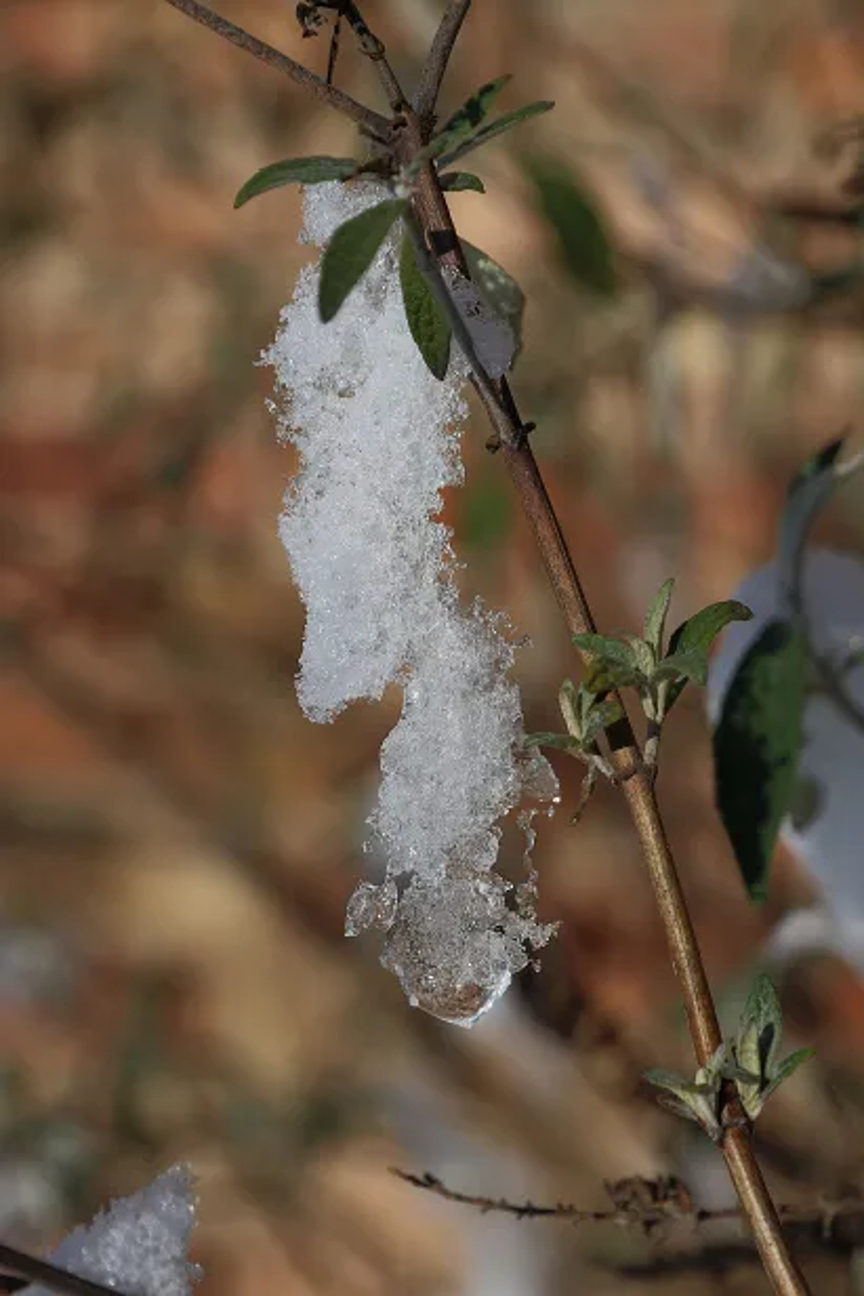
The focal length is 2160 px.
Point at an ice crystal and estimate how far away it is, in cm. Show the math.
Location: (404, 619)
Endpoints: (335, 184), (474, 1017)
Span in the image = sqrt((474 - 335)^2 + (1017 - 184)^2) = 845 px
True span: about 10.2 cm
Depth = focal length * true span / span in the image = 2160 * 10.2 / 845 = 26.1 cm
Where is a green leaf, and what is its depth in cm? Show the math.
Location: (759, 747)
Endpoints: (751, 897), (774, 621)
Span in the image = sqrt((774 - 751)^2 + (897 - 621)^2) = 277 px
True span: about 4.2 cm
Depth = focal length * true span / span in the image = 2160 * 4.2 / 277 = 32.8 cm
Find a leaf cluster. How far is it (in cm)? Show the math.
Location: (734, 1067)
Endpoints: (684, 1118), (780, 1023)
Span in the image = sqrt((780 - 684)^2 + (1118 - 1023)^2) = 135 px
True span: about 1.5 cm
Depth = focal length * true span / span in the image = 2160 * 1.5 / 135 = 24.0 cm
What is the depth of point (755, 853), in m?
0.31
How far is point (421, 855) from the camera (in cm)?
25.9
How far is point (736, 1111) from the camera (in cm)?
24.3
